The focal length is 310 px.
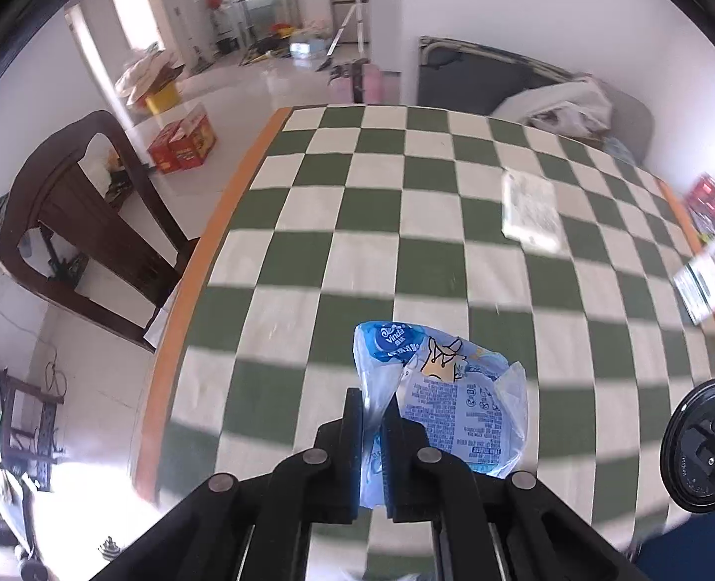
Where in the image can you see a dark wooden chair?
(83, 227)

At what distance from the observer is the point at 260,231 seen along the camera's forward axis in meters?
0.388

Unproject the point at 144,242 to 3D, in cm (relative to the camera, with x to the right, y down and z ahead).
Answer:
(-53.5, -13.3, 62.3)

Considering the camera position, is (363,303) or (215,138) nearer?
(363,303)

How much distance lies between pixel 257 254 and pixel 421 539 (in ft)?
1.207

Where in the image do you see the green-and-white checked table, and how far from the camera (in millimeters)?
(365, 218), 387 millimeters

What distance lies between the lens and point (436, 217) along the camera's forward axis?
0.383 meters

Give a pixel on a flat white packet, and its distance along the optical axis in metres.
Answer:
(531,211), 0.379 metres

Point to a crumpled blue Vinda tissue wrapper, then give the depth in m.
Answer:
(444, 401), 0.106 m

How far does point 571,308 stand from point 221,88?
11.367 ft

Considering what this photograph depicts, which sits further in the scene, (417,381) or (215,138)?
(215,138)

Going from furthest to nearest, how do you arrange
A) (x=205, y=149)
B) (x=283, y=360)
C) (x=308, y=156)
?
(x=205, y=149) > (x=308, y=156) > (x=283, y=360)

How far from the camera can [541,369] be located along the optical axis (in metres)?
0.276

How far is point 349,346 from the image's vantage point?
30.5cm

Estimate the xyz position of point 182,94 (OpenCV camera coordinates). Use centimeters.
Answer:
(-206.5, -235.9, 258.9)

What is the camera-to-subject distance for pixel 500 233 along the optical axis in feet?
1.202

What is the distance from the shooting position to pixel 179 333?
323mm

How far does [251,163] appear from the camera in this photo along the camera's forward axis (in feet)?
1.537

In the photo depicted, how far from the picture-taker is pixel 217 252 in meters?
0.378

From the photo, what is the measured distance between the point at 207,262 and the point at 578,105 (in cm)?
120.2

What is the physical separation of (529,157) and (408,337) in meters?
0.514
